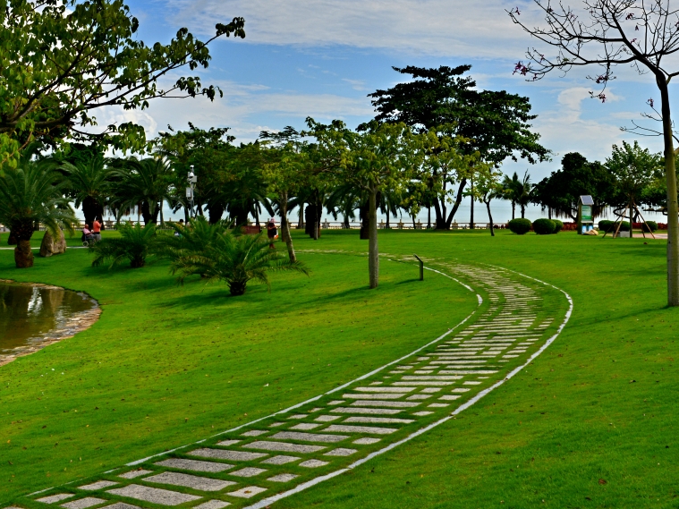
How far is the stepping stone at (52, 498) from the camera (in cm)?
766.0
